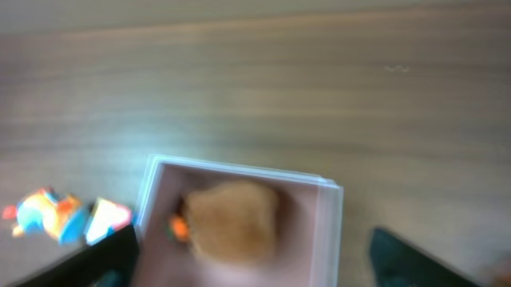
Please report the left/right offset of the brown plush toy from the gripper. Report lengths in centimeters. 2.5 centimeters left
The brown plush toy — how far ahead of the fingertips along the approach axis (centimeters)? 14.3 centimeters
